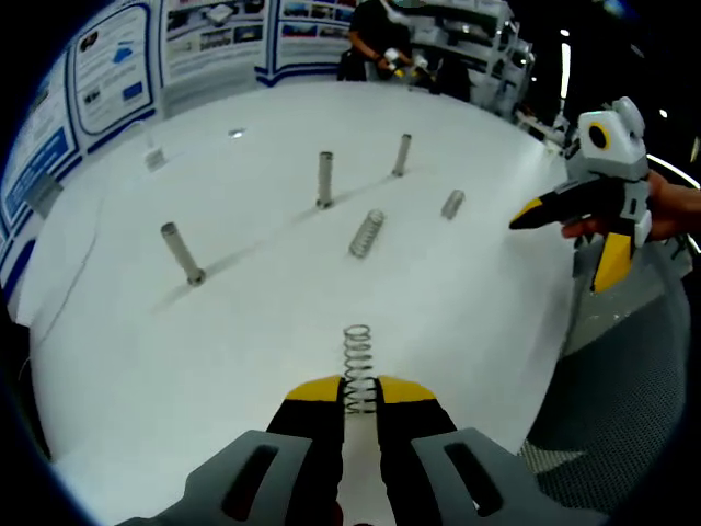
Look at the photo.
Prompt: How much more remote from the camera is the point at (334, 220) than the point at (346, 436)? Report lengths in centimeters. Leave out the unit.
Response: 10.7

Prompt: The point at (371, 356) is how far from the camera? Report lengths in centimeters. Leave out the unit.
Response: 14.0

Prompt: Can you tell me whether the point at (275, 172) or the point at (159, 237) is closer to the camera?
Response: point at (159, 237)

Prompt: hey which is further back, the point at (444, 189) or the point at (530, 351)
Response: point at (444, 189)

